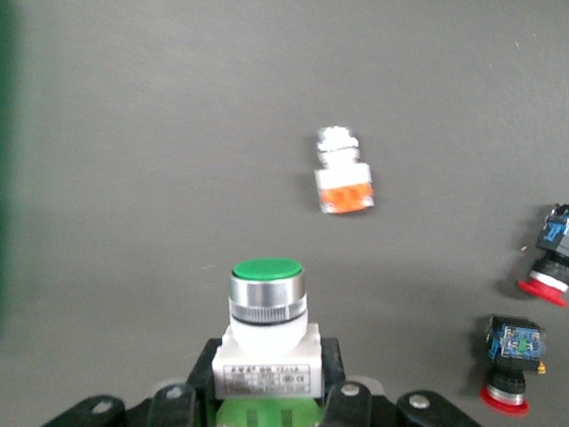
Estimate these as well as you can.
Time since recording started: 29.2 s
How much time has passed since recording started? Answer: 29.2 s
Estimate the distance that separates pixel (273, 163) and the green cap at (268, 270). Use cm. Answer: My estimate is 19.8 centimetres.
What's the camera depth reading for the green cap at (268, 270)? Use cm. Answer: That's 13.9 centimetres.
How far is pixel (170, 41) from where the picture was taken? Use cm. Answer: That's 31.8 centimetres.
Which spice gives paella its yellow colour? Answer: Saffron
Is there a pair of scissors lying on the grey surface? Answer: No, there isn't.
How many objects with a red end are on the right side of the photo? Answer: There are two objects with a red end.
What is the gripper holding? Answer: A push button with a green top
